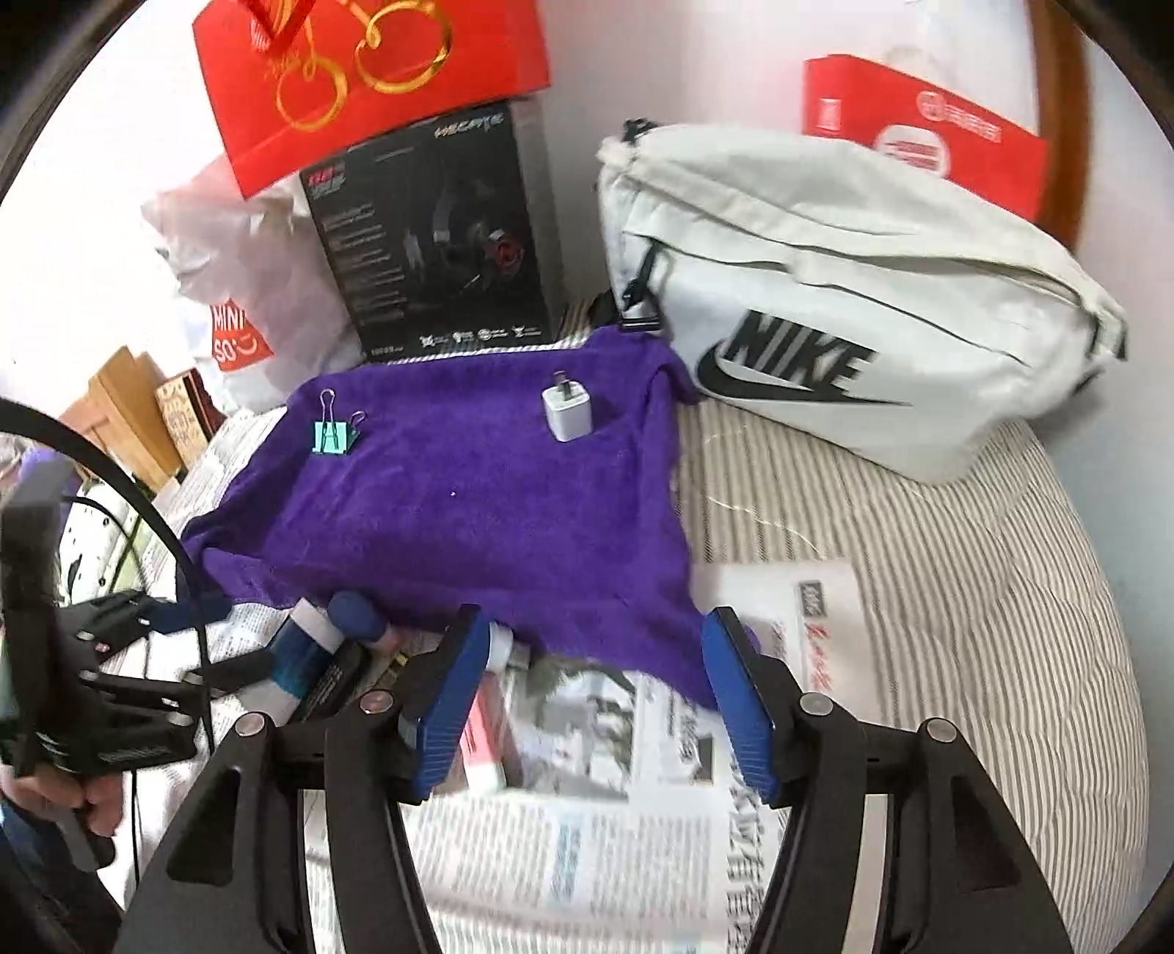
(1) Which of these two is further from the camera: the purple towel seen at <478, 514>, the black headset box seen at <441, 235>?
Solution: It would be the black headset box.
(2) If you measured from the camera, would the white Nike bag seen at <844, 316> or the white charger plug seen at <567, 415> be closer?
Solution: The white Nike bag, I think.
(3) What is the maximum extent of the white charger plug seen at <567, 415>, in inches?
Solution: Looks like 1.8 in.
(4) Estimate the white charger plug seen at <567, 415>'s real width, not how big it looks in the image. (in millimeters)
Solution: It's about 31 mm across.
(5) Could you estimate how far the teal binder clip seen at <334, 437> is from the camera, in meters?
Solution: Approximately 0.325 m.
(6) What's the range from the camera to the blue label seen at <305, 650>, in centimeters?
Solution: It's roughly 19.5 cm from the lens.
